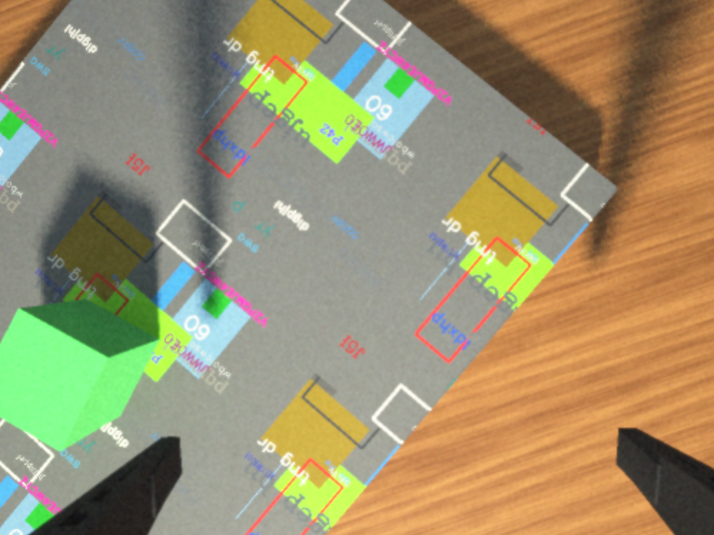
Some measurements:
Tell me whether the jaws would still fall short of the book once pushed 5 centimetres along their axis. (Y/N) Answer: N
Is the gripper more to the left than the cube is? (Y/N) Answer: N
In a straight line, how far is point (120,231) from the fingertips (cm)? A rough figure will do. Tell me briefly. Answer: The distance from the fingertips to point (120,231) is 10 centimetres.
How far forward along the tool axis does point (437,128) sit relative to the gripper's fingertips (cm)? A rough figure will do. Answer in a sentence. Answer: The remaining forward travel before the fingers are even with point (437,128) is 3 centimetres.
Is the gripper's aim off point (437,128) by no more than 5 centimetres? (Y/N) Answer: N
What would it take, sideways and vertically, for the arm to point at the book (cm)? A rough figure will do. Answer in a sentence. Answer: Lining the jaws up with the book requires a translation of 5 centimetres to the left and 5 centimetres up.
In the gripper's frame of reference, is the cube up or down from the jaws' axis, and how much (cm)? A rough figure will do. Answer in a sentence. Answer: Measured in the wrist cam image, the cube's vertical distance from the end effector's aim line is 2 centimetres up.
